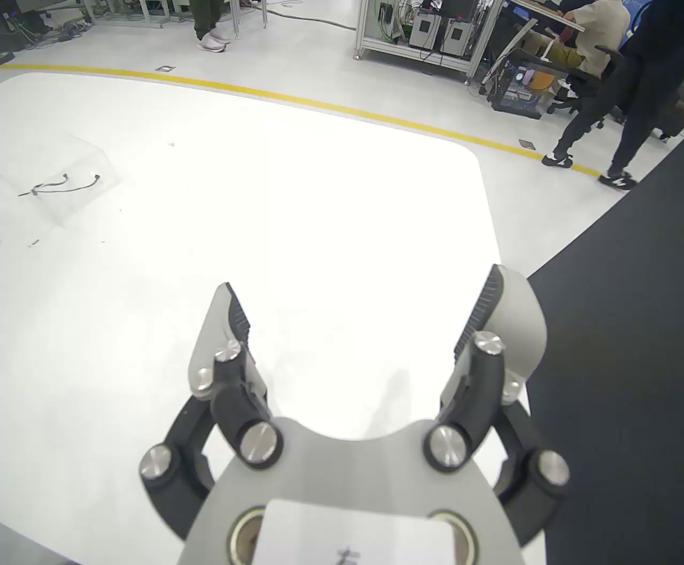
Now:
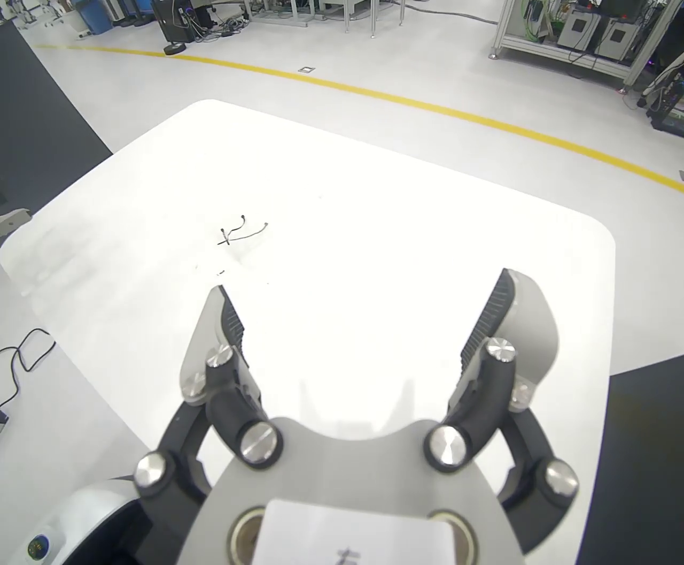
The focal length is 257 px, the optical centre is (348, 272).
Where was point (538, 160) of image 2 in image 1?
[408, 142]
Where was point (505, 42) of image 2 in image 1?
[365, 43]
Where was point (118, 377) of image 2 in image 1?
out of view
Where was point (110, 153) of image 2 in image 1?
out of view
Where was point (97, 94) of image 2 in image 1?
out of view
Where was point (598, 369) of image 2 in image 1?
[487, 253]
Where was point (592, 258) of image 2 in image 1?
[460, 170]
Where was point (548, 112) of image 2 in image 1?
[409, 103]
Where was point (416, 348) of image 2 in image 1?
[313, 269]
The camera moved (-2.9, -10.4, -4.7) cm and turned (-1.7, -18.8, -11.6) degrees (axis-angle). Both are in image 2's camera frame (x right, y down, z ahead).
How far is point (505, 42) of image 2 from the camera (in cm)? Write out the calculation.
Same point in image 1: (365, 43)
Lens distortion: too large to triangulate
Estimated depth ≈ 211.9 cm
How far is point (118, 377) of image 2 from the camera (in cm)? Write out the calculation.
Same point in image 1: out of view, so can't triangulate
Estimated depth ≈ 30.4 cm
